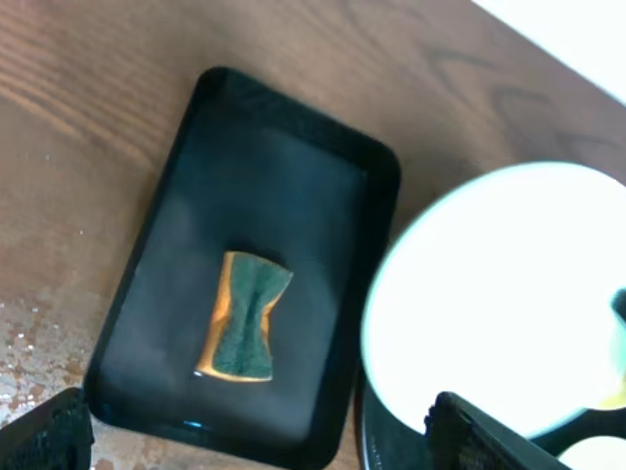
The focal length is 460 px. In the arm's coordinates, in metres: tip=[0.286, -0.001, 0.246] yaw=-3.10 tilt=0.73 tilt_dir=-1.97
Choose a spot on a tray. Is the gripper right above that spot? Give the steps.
Tray: pixel (277, 188)
Going straight down, the gripper lands at: (132, 360)
Error right in the image ≈ 0.110 m
Error up in the image ≈ 0.143 m
Image right, in the arm's axes = (cos(yaw), sin(yaw)) = (cos(-3.10), sin(-3.10)) = (-0.999, -0.042)
Image up, in the arm's axes = (-sin(yaw), cos(yaw)) = (0.042, -0.999)
Move = error right * image right + error up * image up = 0.110 * (-0.999, -0.042) + 0.143 * (0.042, -0.999) = (-0.104, -0.147) m
New position = tip + move = (0.286, -0.001) + (-0.104, -0.147) = (0.182, -0.148) m
Distance to move = sqrt((-0.104)^2 + (-0.147)^2) = 0.180 m
Lined up (within 0.02 m)? 0.180 >= 0.02, so no
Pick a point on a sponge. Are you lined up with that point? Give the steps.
Sponge: pixel (236, 358)
Going straight down, the gripper lands at: (132, 360)
Error right in the image ≈ 0.069 m
Error up in the image ≈ 0.003 m
Image right, in the arm's axes = (cos(yaw), sin(yaw)) = (cos(-3.10), sin(-3.10)) = (-0.999, -0.042)
Image up, in the arm's axes = (-sin(yaw), cos(yaw)) = (0.042, -0.999)
Move = error right * image right + error up * image up = 0.069 * (-0.999, -0.042) + 0.003 * (0.042, -0.999) = (-0.069, -0.006) m
New position = tip + move = (0.286, -0.001) + (-0.069, -0.006) = (0.217, -0.007) m
Distance to move = sqrt((-0.069)^2 + (-0.006)^2) = 0.069 m
Lined up (within 0.02 m)? 0.069 >= 0.02, so no
